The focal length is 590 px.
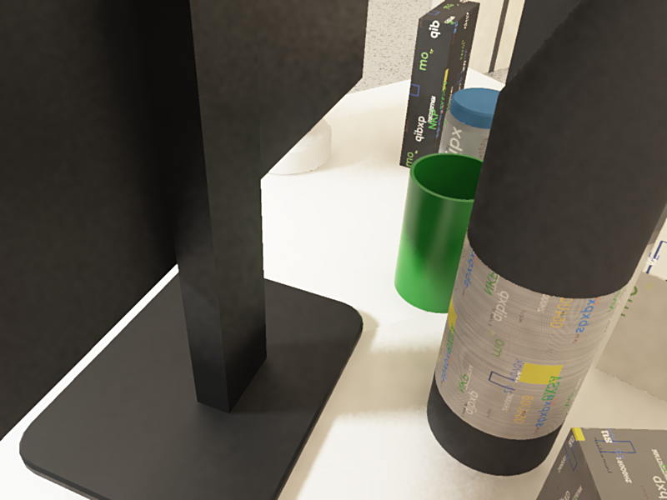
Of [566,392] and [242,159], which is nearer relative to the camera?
[242,159]

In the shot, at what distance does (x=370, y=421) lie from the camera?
0.410 m

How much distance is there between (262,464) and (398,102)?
23.67 inches

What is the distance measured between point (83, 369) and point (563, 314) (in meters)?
0.323

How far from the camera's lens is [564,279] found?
280 millimetres

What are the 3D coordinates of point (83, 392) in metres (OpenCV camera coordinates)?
(-0.171, 0.098, 0.405)

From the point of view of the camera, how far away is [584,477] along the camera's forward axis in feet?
0.954

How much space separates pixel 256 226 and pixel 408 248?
0.166 m

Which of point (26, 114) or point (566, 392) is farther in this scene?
point (566, 392)

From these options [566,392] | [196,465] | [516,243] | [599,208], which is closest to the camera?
[599,208]

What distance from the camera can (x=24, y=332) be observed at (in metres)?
0.236

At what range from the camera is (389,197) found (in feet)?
2.109

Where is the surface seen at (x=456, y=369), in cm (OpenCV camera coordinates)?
(7.4, 7.2, 35.5)

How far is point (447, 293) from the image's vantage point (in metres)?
0.485

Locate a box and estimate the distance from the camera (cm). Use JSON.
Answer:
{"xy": [437, 74], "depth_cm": 61.9}

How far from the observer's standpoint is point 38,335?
0.244 m

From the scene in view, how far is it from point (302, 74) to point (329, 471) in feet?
0.897

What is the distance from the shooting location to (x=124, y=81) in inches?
9.90

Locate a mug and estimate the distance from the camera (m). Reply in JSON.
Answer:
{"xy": [434, 228], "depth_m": 0.451}
